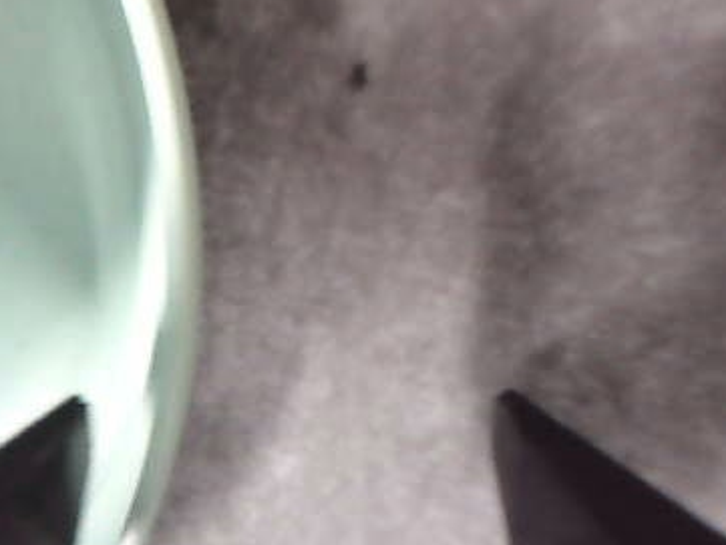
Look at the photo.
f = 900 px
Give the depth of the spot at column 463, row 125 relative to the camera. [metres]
0.121 m
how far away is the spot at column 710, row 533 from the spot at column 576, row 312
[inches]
1.5 in
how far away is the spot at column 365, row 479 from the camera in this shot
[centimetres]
13.7 cm
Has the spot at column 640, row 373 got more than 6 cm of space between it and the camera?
yes
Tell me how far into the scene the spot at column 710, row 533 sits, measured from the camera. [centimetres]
8.9 cm
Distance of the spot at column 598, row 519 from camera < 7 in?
yes
